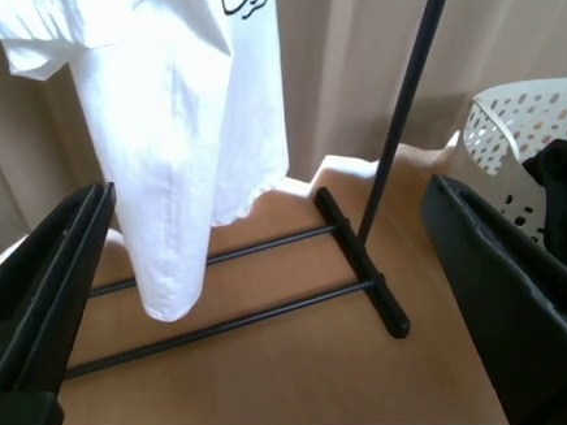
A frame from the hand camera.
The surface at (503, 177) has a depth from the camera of 0.748 m.
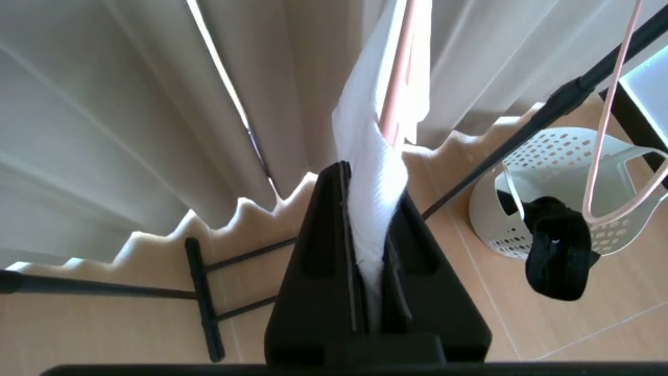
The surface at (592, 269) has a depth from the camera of 1.169 m.
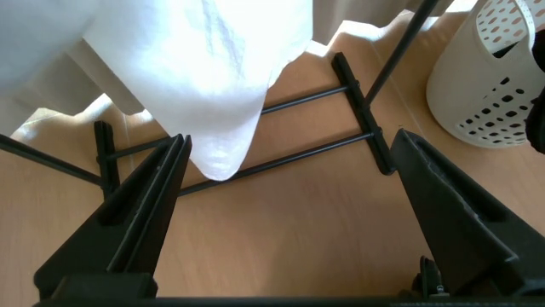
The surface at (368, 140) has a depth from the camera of 0.805 m.
